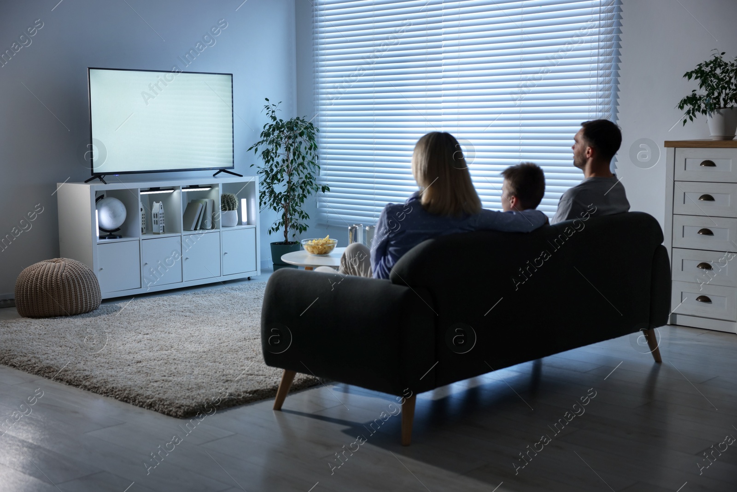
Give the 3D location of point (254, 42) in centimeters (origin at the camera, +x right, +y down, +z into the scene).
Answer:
(-97, -174, 649)

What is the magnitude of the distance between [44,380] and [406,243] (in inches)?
73.8

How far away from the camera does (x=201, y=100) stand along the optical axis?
19.1 ft

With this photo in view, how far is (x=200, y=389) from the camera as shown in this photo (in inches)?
126

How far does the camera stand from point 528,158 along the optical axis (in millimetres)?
5480

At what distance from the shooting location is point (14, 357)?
3.75 metres

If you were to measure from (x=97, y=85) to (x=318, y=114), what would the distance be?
6.95ft

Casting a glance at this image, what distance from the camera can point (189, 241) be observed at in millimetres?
5648

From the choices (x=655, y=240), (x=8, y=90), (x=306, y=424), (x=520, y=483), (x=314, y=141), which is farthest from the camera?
(x=314, y=141)

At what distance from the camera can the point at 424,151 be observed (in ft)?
9.02

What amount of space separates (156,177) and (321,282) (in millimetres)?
3491

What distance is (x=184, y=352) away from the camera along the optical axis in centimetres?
384

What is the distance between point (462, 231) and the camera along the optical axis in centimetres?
275

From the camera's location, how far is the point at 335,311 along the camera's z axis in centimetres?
271

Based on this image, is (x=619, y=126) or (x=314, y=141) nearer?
(x=619, y=126)

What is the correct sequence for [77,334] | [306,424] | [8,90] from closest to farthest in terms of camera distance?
[306,424] < [77,334] < [8,90]

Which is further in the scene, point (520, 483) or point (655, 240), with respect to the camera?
point (655, 240)

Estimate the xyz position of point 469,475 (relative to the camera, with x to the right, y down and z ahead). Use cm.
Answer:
(32, 71, 237)

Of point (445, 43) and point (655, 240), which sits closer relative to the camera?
point (655, 240)

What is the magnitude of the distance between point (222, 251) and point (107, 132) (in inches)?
49.4

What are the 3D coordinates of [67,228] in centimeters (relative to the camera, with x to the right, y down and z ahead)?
(-208, -12, 523)

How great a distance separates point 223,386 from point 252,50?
13.0 ft

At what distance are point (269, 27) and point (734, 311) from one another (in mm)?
4369
